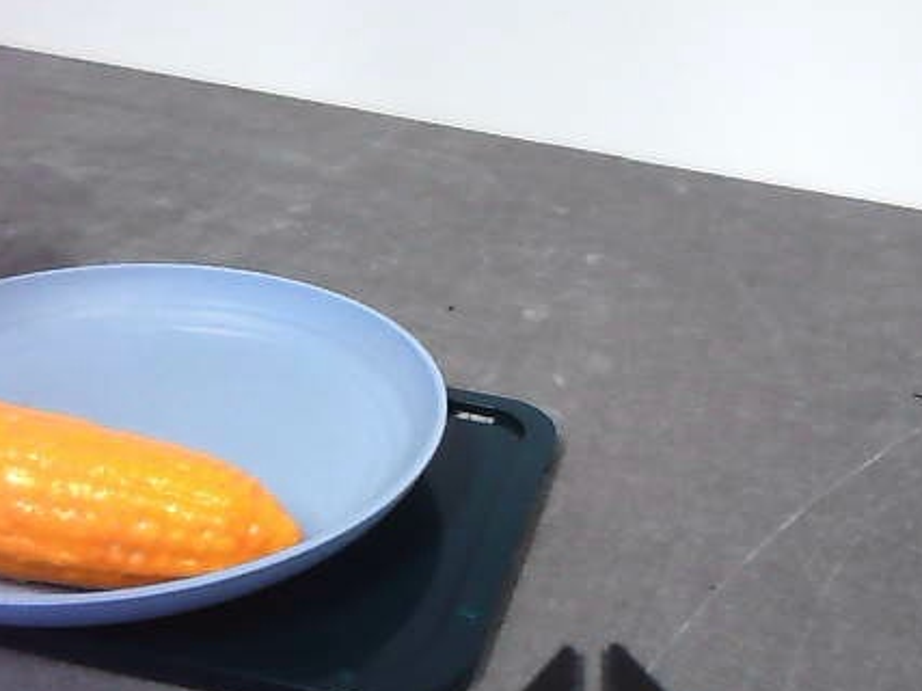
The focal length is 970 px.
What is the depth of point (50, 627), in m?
0.27
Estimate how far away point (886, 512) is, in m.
0.37
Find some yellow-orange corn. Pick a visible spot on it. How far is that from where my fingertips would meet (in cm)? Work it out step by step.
Where the fingertips would meet: pixel (595, 673), depth: about 12.3 cm
Yellow-orange corn: pixel (11, 491), depth: about 25.2 cm
Forward = object depth - fingertip depth = 25.2 - 12.3 = 12.9 cm
Right of the fingertips: about -14.9 cm
Down from the fingertips: about -1.6 cm
Straight-line distance = sqrt(forward^2 + right^2 + down^2) = sqrt(12.9^2 + (-14.9)^2 + (-1.6)^2) = 19.8 cm
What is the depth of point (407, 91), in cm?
70.6
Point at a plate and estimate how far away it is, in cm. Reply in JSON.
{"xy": [270, 372], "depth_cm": 37.9}
